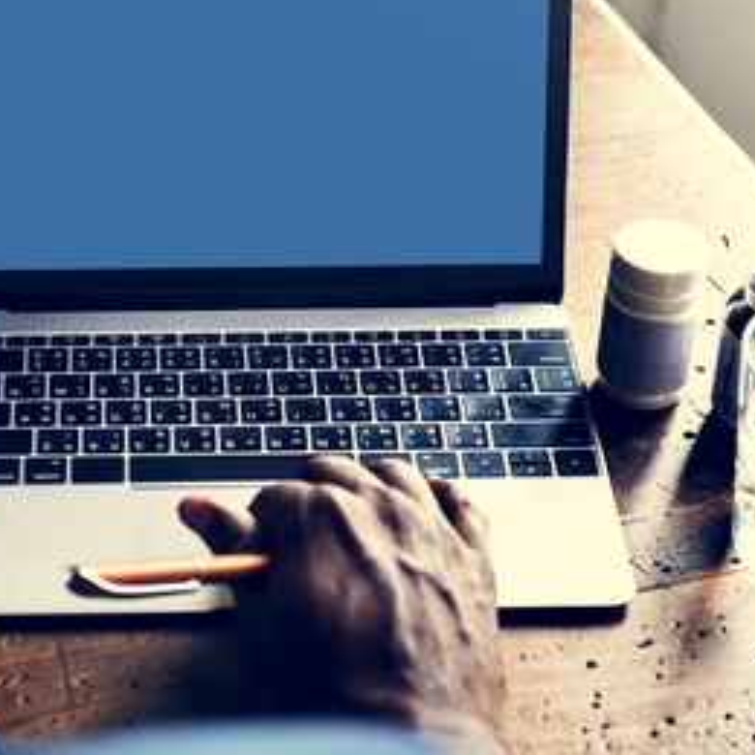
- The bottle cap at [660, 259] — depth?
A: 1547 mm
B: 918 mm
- B
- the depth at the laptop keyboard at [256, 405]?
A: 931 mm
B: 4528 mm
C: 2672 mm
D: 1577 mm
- A
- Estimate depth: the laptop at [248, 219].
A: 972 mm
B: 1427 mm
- A
